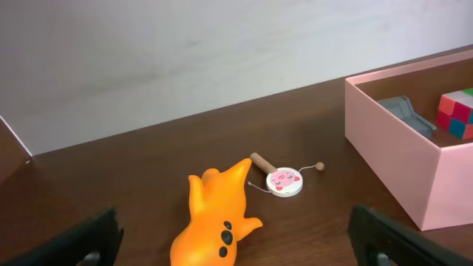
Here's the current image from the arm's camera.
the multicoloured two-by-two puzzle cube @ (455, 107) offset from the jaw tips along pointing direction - 24.4 centimetres
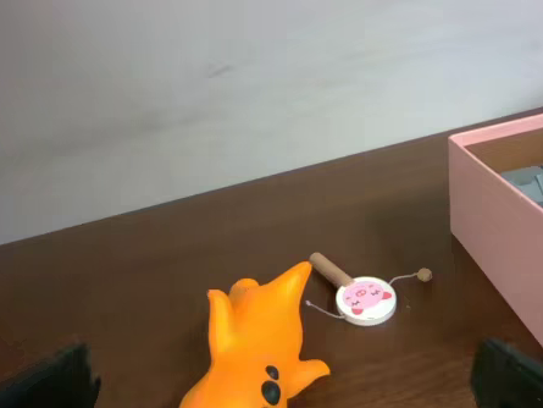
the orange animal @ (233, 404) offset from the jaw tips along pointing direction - 7.6 centimetres
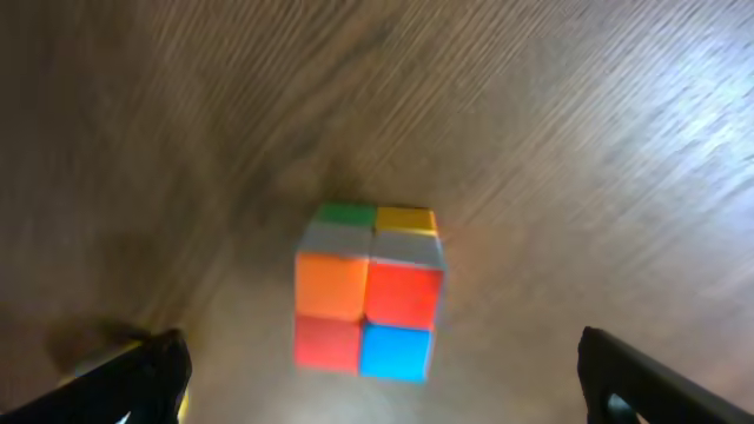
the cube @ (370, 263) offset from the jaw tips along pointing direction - 3.3 centimetres
